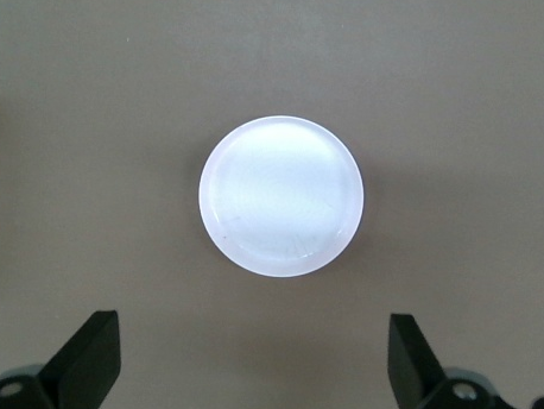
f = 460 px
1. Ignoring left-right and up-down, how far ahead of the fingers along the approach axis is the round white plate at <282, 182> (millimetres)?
364
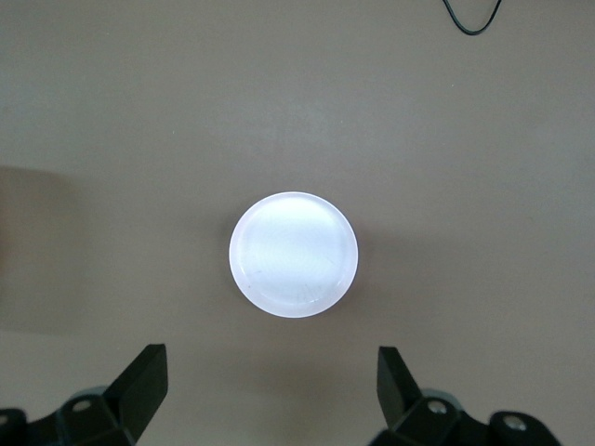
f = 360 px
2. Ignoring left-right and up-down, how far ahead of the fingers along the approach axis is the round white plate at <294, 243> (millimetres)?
364
